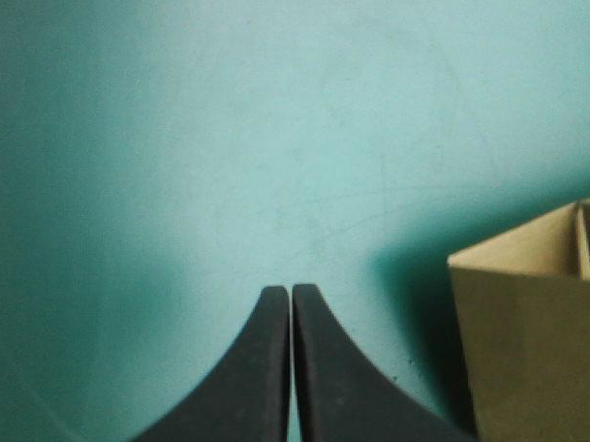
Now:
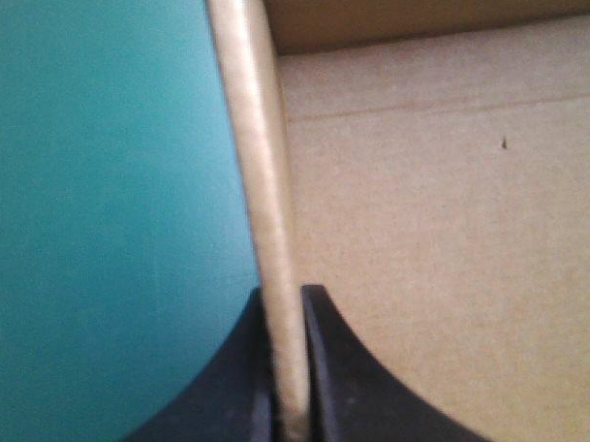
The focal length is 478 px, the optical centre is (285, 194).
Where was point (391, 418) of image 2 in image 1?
on the gripper
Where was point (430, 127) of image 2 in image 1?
out of view
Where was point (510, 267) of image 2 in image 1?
out of view
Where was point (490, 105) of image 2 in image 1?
out of view
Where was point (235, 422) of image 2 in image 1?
on the gripper
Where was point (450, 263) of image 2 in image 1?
out of view
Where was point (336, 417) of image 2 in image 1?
on the gripper
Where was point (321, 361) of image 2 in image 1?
on the gripper
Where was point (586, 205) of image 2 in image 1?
out of view
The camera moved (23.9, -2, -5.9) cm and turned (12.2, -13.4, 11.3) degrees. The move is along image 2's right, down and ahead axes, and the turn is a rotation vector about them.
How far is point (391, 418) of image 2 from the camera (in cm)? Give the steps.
Match in image 1: it moves with the camera, so can't triangulate
Estimated depth ~ 6.4 cm
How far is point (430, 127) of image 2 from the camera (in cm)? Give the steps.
Match in image 1: out of view, so can't triangulate
Estimated depth ~ 17.9 cm
